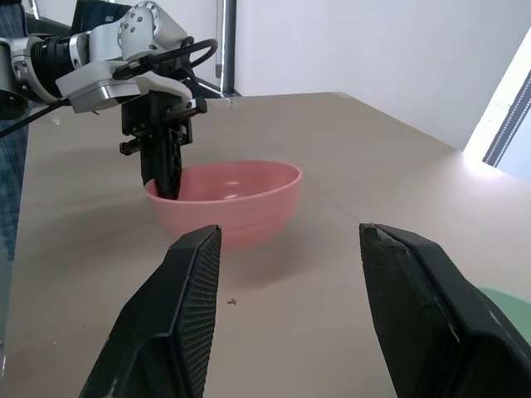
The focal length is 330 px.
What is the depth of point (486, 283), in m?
0.368
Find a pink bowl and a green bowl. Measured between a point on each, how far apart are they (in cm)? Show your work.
Pink bowl: pixel (262, 196), depth ≈ 27.1 cm
Green bowl: pixel (515, 307), depth ≈ 27.0 cm
Gap across the image ≈ 23.2 cm
Depth gap = 27.1 - 27.0 = 0.1 cm
Total distance = √(gap across the image² + depth gap²) = √(23.2² + 0.1²) = 23.2 cm
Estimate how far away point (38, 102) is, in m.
0.345
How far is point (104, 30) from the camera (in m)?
0.320
